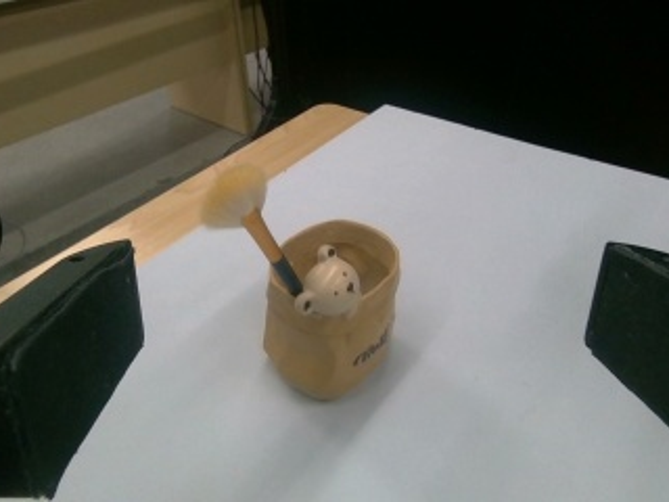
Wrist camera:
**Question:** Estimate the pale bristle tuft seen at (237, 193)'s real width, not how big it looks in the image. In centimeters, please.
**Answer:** 2.3 centimeters

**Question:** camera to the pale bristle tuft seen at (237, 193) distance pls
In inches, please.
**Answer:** 6.8 inches

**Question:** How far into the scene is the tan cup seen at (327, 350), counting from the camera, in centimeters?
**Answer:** 24.6 centimeters

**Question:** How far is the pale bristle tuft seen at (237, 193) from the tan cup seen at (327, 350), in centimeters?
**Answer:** 11.0 centimeters

